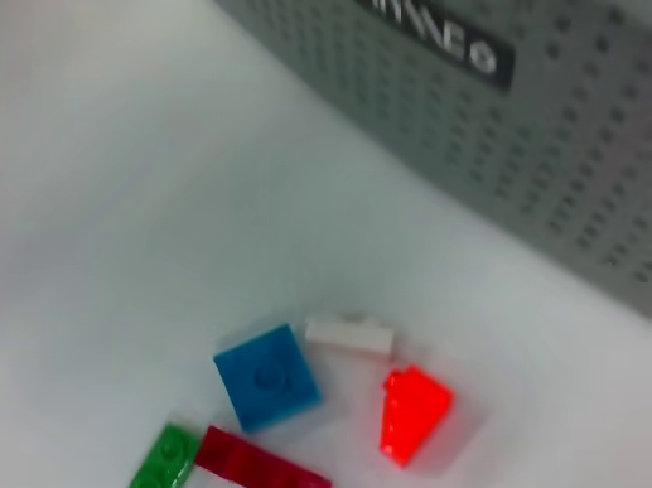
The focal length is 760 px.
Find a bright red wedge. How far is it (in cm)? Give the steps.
Pixel: (413, 411)
Edge pixels: (380, 444), (432, 376)
Size in the image = sqrt((432 - 380)^2 + (444 - 376)^2) = 86 px
Real size ≈ 3.0 cm
Depth = focal length * real size / size in the image = 760 * 3.0 / 86 = 26.5 cm
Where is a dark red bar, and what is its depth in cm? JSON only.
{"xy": [264, 473], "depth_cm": 27.6}
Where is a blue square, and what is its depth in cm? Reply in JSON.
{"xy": [267, 376], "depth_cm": 28.3}
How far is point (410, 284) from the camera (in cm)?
29.4
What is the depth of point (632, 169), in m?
0.194
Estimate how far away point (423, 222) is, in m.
0.301
